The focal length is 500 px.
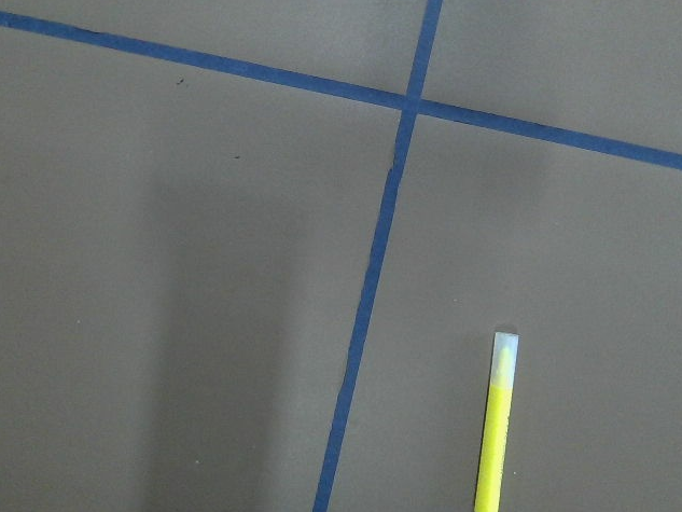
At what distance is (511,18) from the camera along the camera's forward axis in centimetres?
33.5

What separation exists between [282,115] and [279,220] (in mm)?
72

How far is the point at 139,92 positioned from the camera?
34.5 centimetres

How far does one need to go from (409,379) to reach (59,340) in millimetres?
250

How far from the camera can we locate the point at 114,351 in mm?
354

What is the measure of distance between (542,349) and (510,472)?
0.295 ft

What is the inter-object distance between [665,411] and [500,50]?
0.27 meters

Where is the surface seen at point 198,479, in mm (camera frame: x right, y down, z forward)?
(-102, 159, 357)

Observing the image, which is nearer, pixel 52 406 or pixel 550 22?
pixel 550 22

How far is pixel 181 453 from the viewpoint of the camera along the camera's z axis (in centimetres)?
35.6

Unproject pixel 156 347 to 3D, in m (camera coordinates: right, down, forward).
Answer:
(-0.130, 0.065, 0.353)

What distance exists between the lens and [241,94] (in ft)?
1.13

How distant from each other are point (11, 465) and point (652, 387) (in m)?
0.46

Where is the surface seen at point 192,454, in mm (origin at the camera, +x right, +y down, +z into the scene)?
(-106, 141, 356)

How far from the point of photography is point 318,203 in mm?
345

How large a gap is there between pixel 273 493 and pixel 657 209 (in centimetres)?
33.3

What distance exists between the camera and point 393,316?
0.35m

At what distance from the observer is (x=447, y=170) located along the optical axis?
34.1 cm

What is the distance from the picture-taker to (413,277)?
13.61 inches
